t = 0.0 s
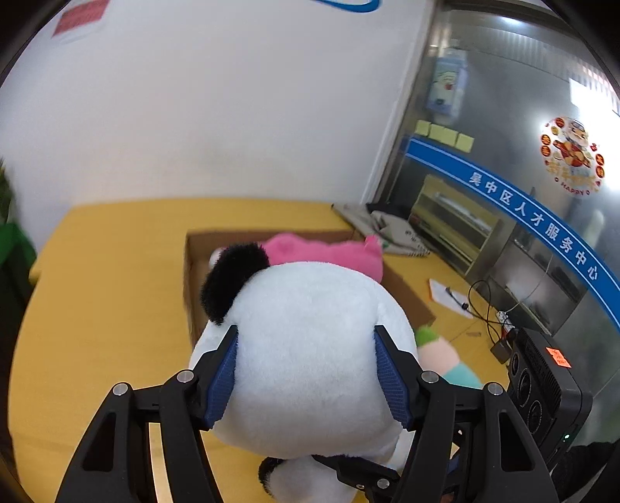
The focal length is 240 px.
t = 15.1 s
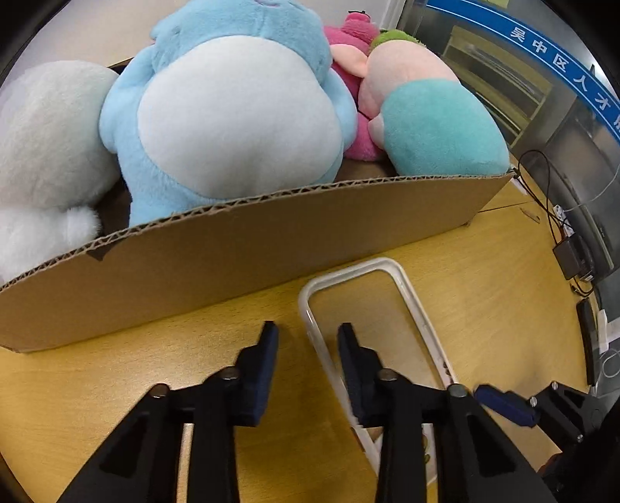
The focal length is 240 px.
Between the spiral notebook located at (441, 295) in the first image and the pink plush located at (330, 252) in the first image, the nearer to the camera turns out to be the pink plush.
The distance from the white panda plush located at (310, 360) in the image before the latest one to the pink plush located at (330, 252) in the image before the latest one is forty-one centimetres.
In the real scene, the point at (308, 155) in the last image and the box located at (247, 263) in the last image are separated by six centimetres, point to point.
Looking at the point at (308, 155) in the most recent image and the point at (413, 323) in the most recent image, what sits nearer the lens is the point at (308, 155) in the most recent image.
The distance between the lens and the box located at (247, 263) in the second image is ten centimetres.
